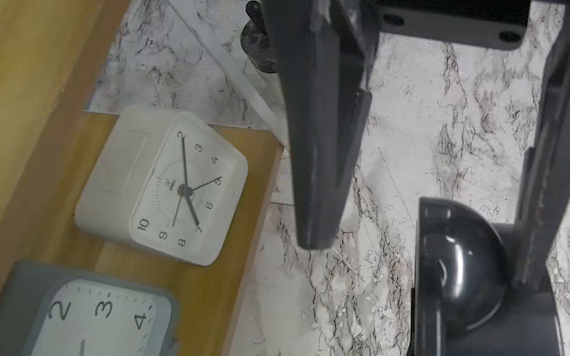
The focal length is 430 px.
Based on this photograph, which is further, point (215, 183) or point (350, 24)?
point (215, 183)

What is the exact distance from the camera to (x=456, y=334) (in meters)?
0.095

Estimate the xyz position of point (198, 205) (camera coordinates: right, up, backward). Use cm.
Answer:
(-5.2, -1.7, -31.5)

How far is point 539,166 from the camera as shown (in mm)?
91

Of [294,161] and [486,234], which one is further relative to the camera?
[294,161]

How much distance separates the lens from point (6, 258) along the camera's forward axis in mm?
190

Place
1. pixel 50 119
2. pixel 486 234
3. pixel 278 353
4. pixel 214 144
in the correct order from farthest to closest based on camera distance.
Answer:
pixel 278 353, pixel 214 144, pixel 50 119, pixel 486 234

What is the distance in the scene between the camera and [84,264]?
12.90 inches

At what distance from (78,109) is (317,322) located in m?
0.323

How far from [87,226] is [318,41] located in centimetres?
23.0

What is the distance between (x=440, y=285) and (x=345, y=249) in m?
0.385

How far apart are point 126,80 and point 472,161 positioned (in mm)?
470

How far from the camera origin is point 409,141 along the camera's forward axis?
0.496 m

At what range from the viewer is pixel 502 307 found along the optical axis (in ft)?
0.315

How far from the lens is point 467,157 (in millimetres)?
463

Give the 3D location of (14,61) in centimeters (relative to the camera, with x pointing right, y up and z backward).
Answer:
(-10.3, 4.4, -21.5)

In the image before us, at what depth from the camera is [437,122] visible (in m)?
0.491

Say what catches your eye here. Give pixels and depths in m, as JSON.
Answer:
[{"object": "small square clock", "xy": [164, 185], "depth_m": 0.292}]
